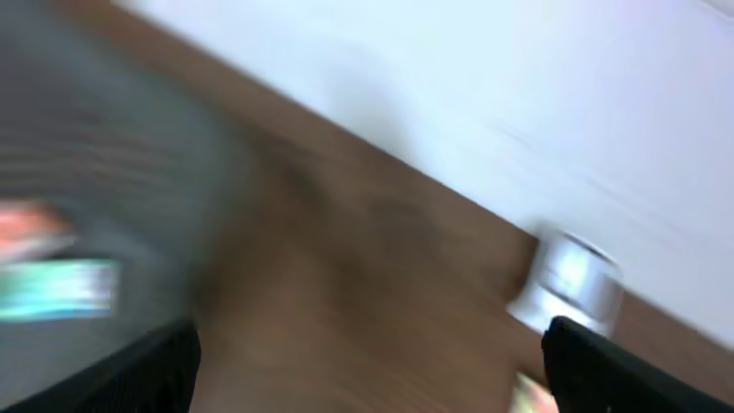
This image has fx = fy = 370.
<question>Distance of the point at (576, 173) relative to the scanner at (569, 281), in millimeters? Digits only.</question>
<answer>140</answer>
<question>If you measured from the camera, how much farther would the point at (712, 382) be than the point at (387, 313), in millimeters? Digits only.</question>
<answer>81</answer>
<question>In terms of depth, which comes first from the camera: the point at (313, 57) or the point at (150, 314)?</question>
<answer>point at (150, 314)</answer>
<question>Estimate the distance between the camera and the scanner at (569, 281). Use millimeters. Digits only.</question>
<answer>482</answer>
